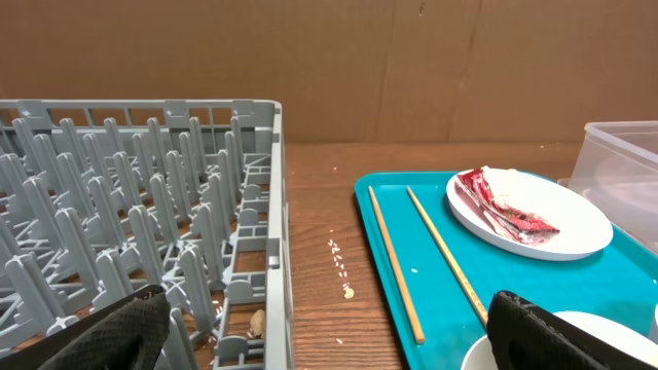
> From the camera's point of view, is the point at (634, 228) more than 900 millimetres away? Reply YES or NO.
NO
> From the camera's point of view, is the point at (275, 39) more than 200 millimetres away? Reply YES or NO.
YES
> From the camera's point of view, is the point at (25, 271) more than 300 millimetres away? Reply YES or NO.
NO
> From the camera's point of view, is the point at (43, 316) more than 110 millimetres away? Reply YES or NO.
YES
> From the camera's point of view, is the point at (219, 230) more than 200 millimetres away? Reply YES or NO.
YES
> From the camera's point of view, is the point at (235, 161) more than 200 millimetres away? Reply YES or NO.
YES
